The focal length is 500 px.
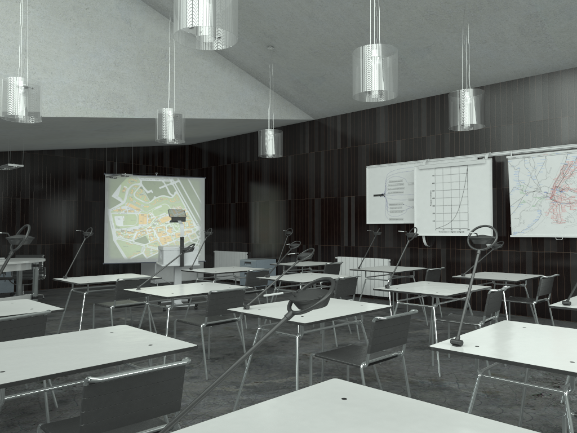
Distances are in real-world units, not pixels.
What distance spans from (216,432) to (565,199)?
20.6 feet

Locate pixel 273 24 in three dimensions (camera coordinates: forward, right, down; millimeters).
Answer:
(6875, -205, -2640)

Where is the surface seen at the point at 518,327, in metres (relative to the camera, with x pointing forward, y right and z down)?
(2.65, 1.22, 0.59)

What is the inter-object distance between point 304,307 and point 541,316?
637 centimetres

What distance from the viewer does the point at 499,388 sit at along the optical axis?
12.2ft

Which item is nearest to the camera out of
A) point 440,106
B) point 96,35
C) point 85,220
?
point 96,35

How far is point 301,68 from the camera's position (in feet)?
25.6

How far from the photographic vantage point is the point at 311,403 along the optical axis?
1510 millimetres

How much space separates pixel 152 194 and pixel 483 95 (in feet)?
23.2

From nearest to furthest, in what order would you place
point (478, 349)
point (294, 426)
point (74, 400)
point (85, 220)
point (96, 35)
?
point (294, 426) → point (478, 349) → point (74, 400) → point (96, 35) → point (85, 220)

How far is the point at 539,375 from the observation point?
4.03 metres

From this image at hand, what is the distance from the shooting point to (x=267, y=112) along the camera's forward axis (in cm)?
858

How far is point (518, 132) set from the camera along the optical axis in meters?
6.87

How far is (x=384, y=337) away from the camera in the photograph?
2.85m

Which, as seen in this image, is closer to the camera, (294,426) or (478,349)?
(294,426)

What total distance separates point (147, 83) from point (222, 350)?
13.1ft

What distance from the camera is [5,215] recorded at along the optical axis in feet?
30.3

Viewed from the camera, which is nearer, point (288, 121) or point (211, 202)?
point (288, 121)

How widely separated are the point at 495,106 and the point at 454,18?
166cm

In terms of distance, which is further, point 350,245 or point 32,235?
point 32,235

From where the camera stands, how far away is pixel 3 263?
257 inches

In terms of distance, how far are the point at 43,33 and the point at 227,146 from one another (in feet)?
18.2

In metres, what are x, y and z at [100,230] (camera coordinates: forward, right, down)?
(10.52, -3.97, 0.29)
